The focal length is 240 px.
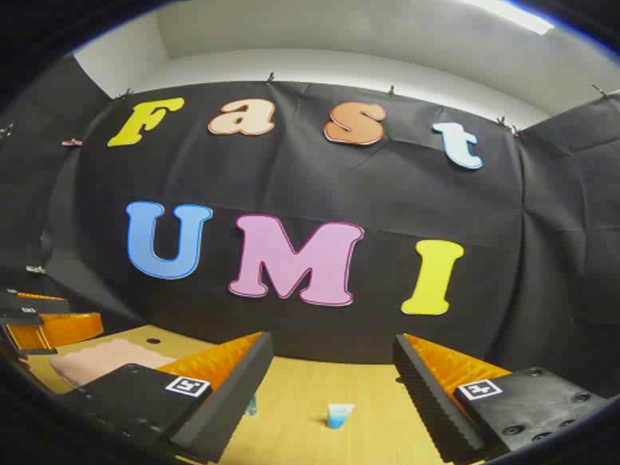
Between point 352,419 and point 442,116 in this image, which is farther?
point 442,116

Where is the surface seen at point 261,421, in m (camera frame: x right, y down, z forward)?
(-0.136, 0.502, 0.383)

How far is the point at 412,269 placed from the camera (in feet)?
2.217

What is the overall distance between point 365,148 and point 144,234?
2.705 ft

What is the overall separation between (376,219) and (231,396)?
66.8cm

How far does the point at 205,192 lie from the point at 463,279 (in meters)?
0.904

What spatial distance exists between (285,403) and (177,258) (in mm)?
611

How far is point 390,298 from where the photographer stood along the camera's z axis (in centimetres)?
67.8

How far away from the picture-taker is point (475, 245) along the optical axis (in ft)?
2.165

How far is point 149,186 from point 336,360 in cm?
96.4

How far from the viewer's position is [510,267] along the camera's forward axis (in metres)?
0.642

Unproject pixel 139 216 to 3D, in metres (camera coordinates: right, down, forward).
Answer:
(-0.637, -0.086, 0.709)

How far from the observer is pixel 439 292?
0.665 metres

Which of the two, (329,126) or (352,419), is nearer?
(352,419)

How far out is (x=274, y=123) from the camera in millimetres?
734

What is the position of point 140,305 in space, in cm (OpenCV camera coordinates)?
(-69.8, 30.1, 72.8)

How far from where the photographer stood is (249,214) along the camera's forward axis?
713 millimetres

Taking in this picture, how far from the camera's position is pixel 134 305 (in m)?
0.726

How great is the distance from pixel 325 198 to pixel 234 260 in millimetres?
347

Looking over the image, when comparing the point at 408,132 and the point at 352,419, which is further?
the point at 408,132

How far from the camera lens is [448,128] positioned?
0.691m
